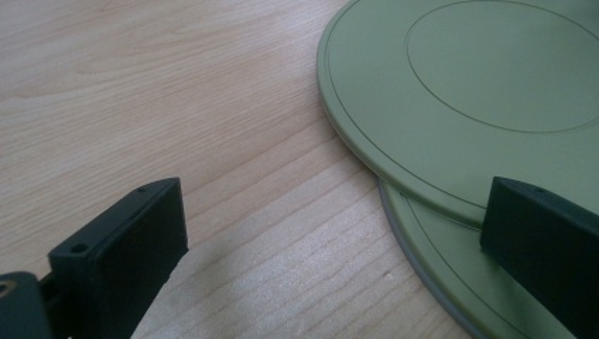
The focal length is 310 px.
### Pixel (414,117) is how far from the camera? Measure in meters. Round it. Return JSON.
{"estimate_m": 0.12}

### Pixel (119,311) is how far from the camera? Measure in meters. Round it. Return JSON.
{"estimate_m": 0.06}

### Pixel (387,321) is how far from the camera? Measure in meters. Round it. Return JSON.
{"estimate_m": 0.10}

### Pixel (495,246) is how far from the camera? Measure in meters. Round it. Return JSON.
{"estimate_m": 0.08}

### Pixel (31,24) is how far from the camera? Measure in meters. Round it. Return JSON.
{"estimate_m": 0.19}

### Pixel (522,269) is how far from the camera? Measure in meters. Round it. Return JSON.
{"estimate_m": 0.08}

